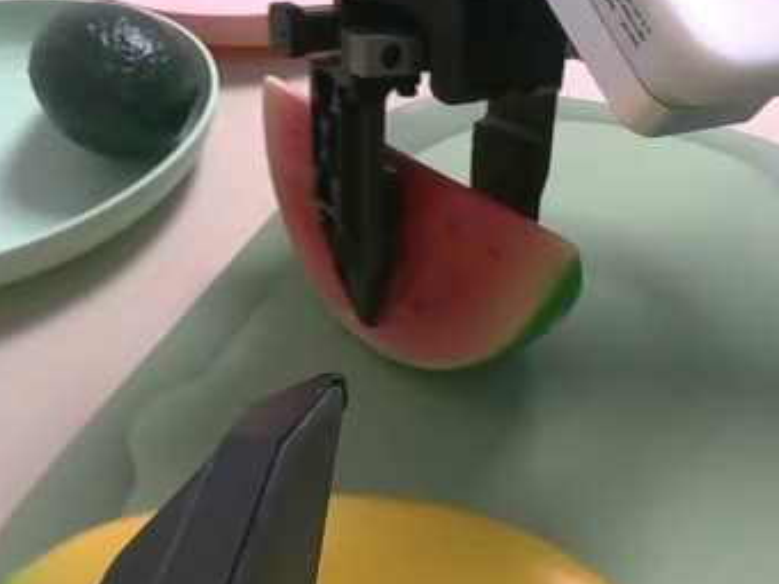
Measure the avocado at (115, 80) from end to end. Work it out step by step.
Real span: about 5.5 cm
Endpoints: (88, 150), (143, 12)
Span in the image = sqrt((143 - 88)^2 + (150 - 12)^2) = 149 px
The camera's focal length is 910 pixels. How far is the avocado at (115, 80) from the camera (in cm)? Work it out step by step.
Depth = focal length * real span / span in the image = 910 * 5.5 / 149 = 33.6 cm
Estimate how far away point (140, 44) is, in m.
0.327
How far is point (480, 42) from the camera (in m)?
0.231
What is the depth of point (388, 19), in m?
0.229
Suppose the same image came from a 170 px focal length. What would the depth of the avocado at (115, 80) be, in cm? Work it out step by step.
Depth = focal length * real span / span in the image = 170 * 5.5 / 149 = 6.3 cm
